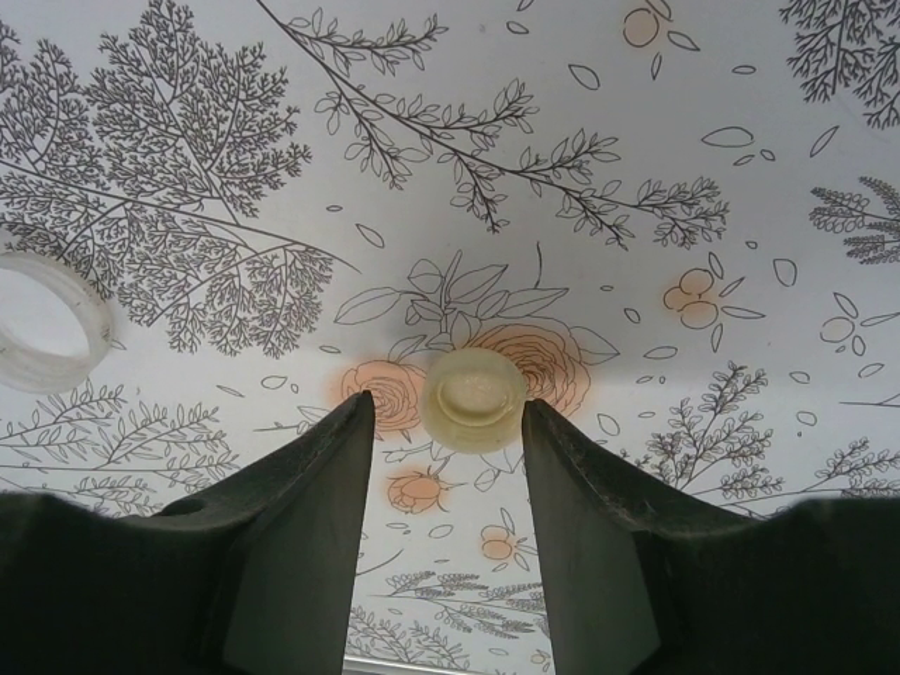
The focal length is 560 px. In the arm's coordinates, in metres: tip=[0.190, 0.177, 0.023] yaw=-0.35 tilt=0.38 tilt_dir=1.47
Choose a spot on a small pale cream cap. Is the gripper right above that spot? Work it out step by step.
Small pale cream cap: at (476, 397)
Where the gripper would land: (448, 393)
Error right in the picture ≈ 0.008 m
Error up in the picture ≈ -0.001 m
Picture right, in the arm's axes = (cos(yaw), sin(yaw)) = (cos(-0.35), sin(-0.35)) = (0.939, -0.343)
Picture up, in the arm's axes = (-sin(yaw), cos(yaw)) = (0.343, 0.939)
Move = error right × picture right + error up × picture up = 0.008 × (0.939, -0.343) + (-0.001) × (0.343, 0.939) = (0.007, -0.004) m
Target = tip + move = (0.190, 0.177) + (0.007, -0.004) = (0.197, 0.173) m
Distance to move = √(0.007² + (-0.004)²) = 0.008 m
Lined up (within 0.02 m)? 0.008 < 0.02, so yes
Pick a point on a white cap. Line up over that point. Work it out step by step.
White cap: at (44, 319)
Where the gripper would land: (448, 393)
Error right in the picture ≈ -0.118 m
Error up in the picture ≈ 0.015 m
Picture right, in the arm's axes = (cos(yaw), sin(yaw)) = (cos(-0.35), sin(-0.35)) = (0.939, -0.343)
Picture up, in the arm's axes = (-sin(yaw), cos(yaw)) = (0.343, 0.939)
Move = error right × picture right + error up × picture up = -0.118 × (0.939, -0.343) + 0.015 × (0.343, 0.939) = (-0.106, 0.055) m
Target = tip + move = (0.190, 0.177) + (-0.106, 0.055) = (0.084, 0.232) m
Distance to move = √((-0.106)² + 0.055²) = 0.119 m
Lined up before the move (within 0.02 m)? 0.119 ≥ 0.02, so no
